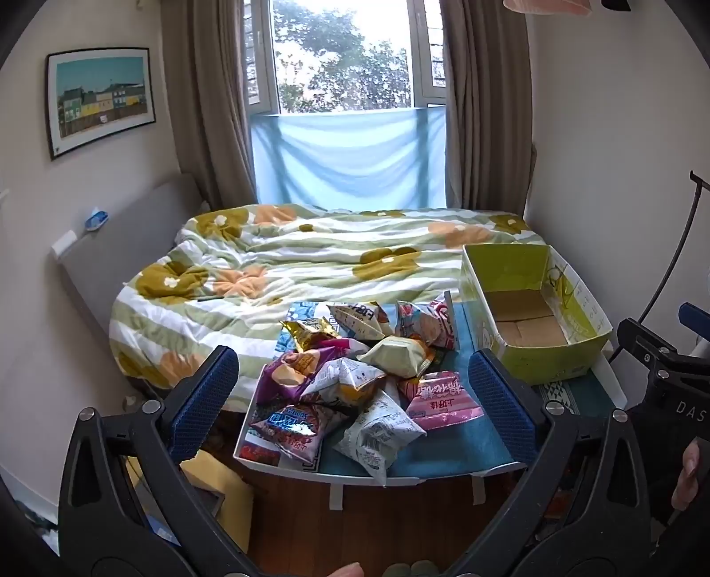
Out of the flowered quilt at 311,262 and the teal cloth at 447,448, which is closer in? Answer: The nearer one is the teal cloth.
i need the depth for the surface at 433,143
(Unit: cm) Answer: 153.1 cm or so.
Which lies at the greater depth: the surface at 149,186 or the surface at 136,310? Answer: It's the surface at 149,186.
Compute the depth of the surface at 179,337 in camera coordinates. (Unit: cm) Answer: It's roughly 79.0 cm from the lens.
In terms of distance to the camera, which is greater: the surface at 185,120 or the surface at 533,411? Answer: It would be the surface at 185,120.
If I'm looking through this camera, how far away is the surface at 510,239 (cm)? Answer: 114.2 cm or so.
